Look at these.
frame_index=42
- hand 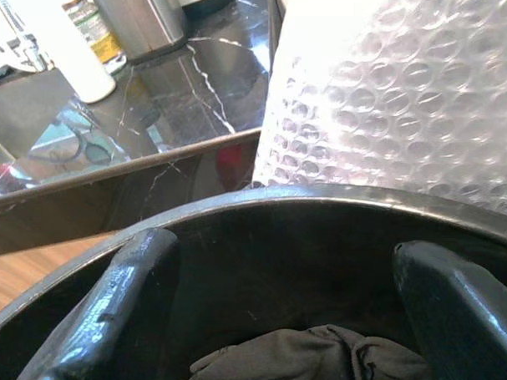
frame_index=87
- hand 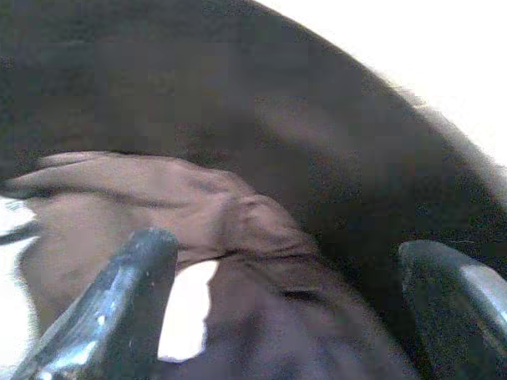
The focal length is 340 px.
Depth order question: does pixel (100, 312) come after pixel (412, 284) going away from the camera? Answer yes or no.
No.
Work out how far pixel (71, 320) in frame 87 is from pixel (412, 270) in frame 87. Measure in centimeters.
8.1 centimeters.
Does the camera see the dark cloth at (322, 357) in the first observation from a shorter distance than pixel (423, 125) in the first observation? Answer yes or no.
No.
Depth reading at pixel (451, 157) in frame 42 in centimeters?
12.4 centimeters.
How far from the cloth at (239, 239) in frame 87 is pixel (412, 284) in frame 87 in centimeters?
12.9 centimeters.
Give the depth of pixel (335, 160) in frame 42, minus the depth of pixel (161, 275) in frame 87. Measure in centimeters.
6.7 centimeters.
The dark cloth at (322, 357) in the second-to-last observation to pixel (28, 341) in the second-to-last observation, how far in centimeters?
15.7 centimeters.
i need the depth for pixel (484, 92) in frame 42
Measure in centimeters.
10.8 centimeters.
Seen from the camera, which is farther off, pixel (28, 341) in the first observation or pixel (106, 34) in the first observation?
Pixel (106, 34) in the first observation.
